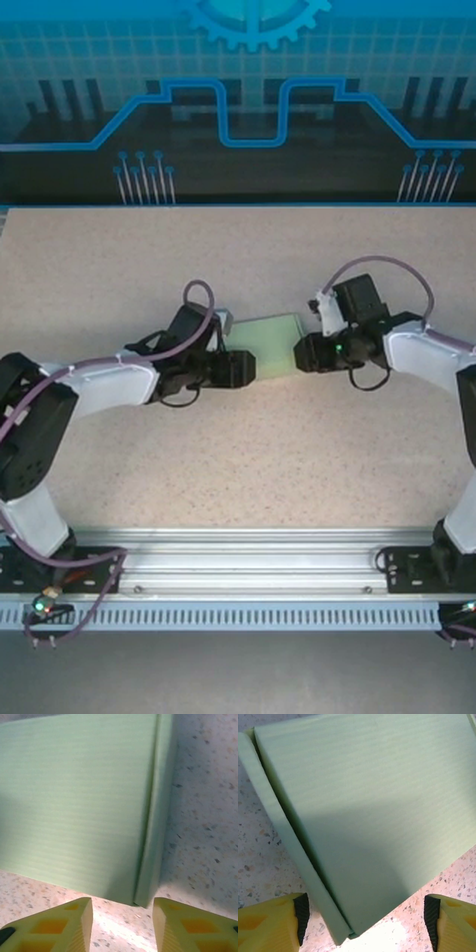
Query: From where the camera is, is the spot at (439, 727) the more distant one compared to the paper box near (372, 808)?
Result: Yes.
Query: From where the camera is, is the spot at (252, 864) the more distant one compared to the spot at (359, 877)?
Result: Yes.
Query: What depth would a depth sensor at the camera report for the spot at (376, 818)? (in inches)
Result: 3.8
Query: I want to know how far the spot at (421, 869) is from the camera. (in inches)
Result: 4.0
